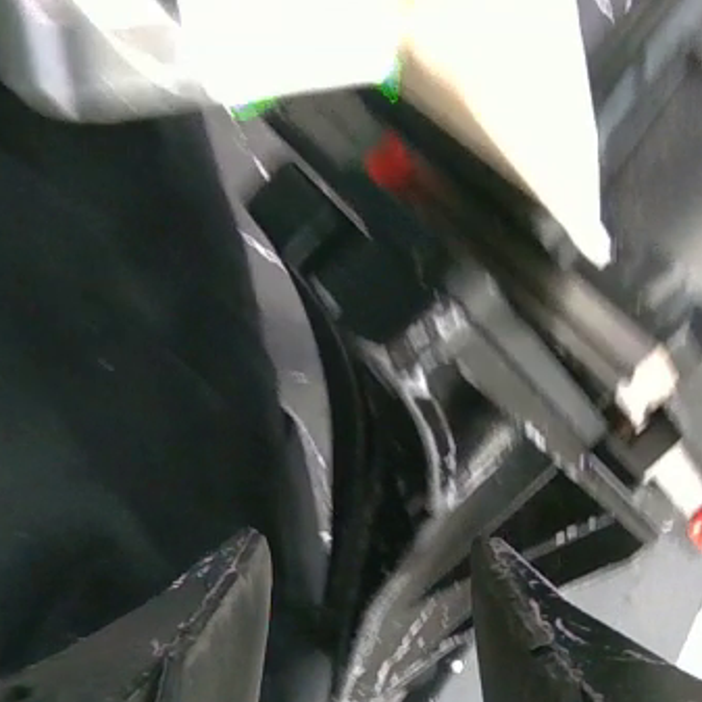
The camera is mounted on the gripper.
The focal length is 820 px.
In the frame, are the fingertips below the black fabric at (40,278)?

Yes

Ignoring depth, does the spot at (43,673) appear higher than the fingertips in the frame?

No

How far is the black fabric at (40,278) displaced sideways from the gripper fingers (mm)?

Left 73 millimeters

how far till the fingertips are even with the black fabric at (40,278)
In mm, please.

Approximately 59 millimeters

